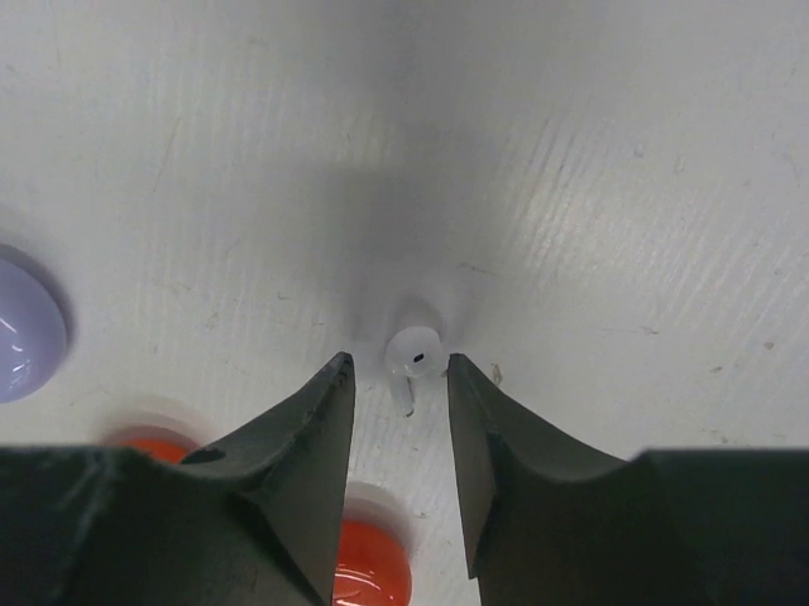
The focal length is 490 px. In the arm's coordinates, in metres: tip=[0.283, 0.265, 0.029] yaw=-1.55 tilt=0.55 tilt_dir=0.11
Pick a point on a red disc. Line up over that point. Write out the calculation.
Red disc: at (374, 571)
Spot straight below the gripper: (403, 350)
Gap right in the image ~ -0.009 m
Gap up in the image ~ -0.078 m
Image right, in the arm's axes = (cos(yaw), sin(yaw)) = (cos(-1.55), sin(-1.55)) = (0.021, -1.000)
Image up, in the arm's axes = (-sin(yaw), cos(yaw)) = (1.000, 0.021)
Move = gap right * image right + gap up * image up = -0.009 * (0.021, -1.000) + (-0.078) * (1.000, 0.021) = (-0.078, 0.007) m
Target = tip + move = (0.283, 0.265) + (-0.078, 0.007) = (0.205, 0.272) m
Length of the move = sqrt((-0.078)**2 + 0.007**2) = 0.078 m
Already lined up (within 0.02 m)? 0.078 >= 0.02, so no
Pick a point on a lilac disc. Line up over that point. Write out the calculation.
Lilac disc: at (25, 331)
Spot straight below the gripper: (403, 350)
Gap right in the image ~ -0.112 m
Gap up in the image ~ 0.010 m
Image right, in the arm's axes = (cos(yaw), sin(yaw)) = (cos(-1.55), sin(-1.55)) = (0.021, -1.000)
Image up, in the arm's axes = (-sin(yaw), cos(yaw)) = (1.000, 0.021)
Move = gap right * image right + gap up * image up = -0.112 * (0.021, -1.000) + 0.010 * (1.000, 0.021) = (0.008, 0.112) m
Target = tip + move = (0.283, 0.265) + (0.008, 0.112) = (0.291, 0.377) m
Length of the move = sqrt(0.008**2 + 0.112**2) = 0.112 m
Already lined up (within 0.02 m)? 0.112 >= 0.02, so no
